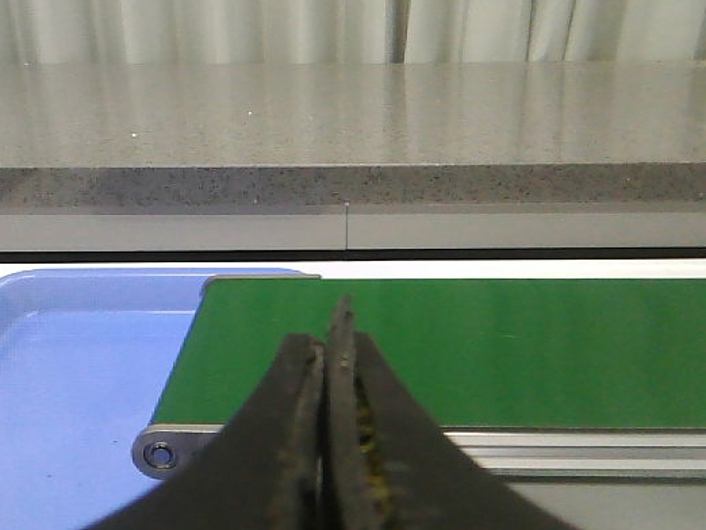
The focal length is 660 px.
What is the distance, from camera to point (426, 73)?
106.7cm

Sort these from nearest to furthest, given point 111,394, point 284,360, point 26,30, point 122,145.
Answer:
point 284,360 < point 111,394 < point 122,145 < point 26,30

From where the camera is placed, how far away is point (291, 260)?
64.3 cm

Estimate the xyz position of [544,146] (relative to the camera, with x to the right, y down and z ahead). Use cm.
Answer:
(18.5, -11.5, 64.5)

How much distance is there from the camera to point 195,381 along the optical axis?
340mm

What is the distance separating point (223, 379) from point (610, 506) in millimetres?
197

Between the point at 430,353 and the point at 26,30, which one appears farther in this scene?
the point at 26,30

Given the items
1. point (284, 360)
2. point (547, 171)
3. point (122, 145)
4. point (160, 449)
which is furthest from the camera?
point (122, 145)

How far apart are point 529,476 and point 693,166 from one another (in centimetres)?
40.2

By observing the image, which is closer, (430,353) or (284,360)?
(284,360)

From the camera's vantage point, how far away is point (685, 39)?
3.877 ft

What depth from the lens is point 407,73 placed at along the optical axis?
1068 mm

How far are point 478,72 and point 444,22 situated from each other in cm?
14.0

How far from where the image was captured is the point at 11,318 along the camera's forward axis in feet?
1.688

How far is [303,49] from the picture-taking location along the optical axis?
3.777ft

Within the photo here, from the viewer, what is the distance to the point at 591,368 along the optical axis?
1.161ft

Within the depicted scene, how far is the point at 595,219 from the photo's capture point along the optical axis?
0.629 meters

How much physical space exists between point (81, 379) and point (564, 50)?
3.353 ft

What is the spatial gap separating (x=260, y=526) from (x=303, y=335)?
5.6 cm

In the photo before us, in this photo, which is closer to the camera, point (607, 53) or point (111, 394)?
point (111, 394)

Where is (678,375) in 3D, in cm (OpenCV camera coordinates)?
(16.4, 5.5, 34.9)

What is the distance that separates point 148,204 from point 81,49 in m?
0.684

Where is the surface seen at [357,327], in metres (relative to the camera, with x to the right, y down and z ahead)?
(0.003, 0.036, 0.389)
